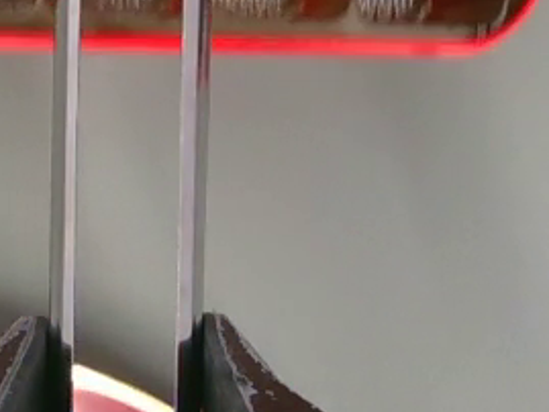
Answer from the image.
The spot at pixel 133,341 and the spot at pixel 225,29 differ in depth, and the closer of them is the spot at pixel 225,29.
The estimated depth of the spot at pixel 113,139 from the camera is 272mm.
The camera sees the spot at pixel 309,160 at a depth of 285mm.
